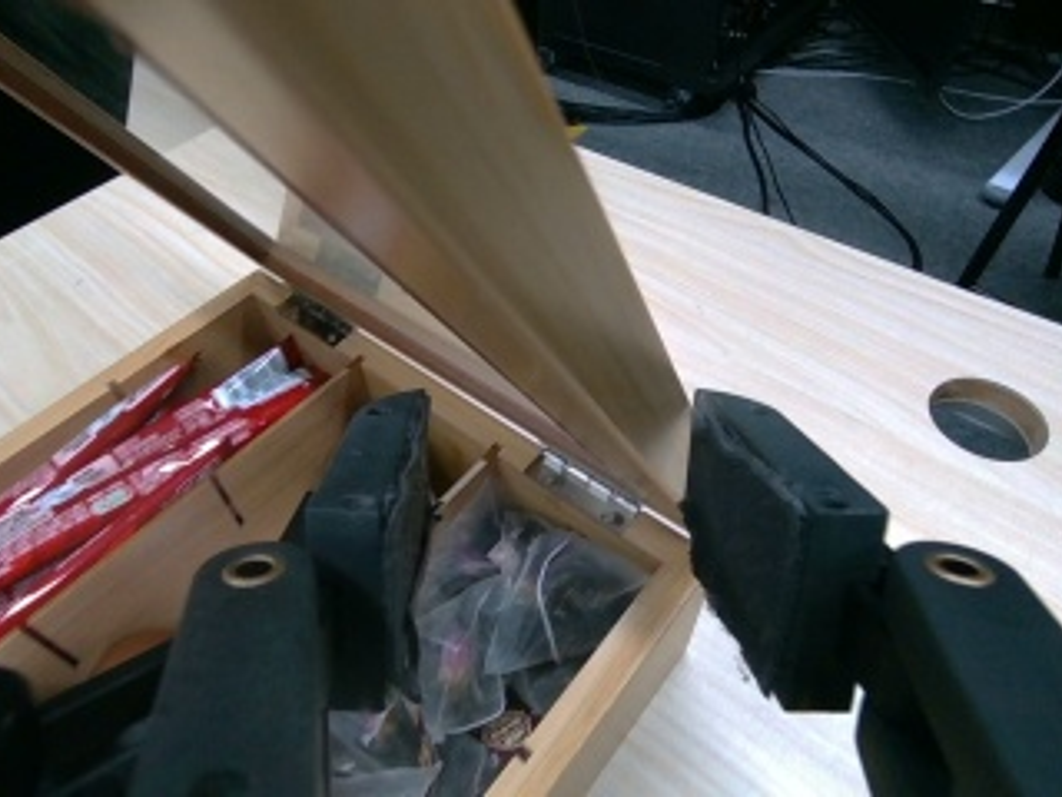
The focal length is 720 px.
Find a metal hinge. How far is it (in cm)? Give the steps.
Location: (582, 489)
Endpoints: (537, 460), (633, 520)
Apparent size = √((633 − 537)² + (520 − 460)²) = 113 px
True size ≈ 3.8 cm
Depth = focal length × true size ÷ apparent size = 720 × 3.8 ÷ 113 = 24.2 cm
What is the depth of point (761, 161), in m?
1.572
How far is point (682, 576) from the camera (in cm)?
21.3
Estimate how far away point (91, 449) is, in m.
0.261
